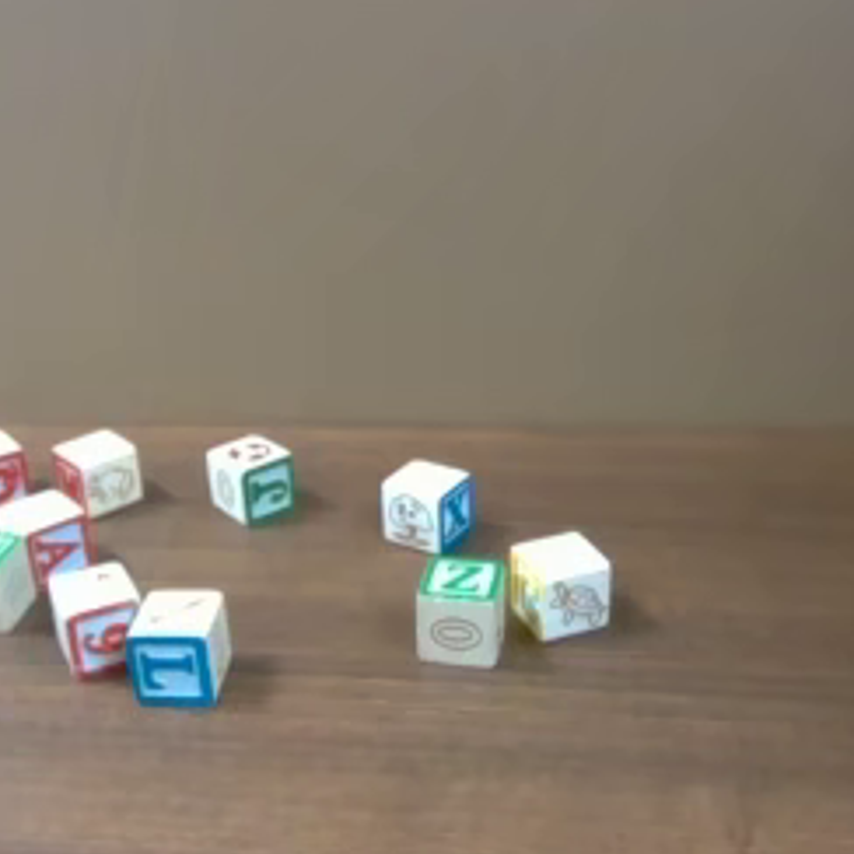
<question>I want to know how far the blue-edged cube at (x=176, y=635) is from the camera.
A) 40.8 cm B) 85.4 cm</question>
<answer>A)</answer>
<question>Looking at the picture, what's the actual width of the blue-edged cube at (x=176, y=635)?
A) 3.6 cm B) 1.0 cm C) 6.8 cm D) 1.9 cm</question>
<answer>A)</answer>
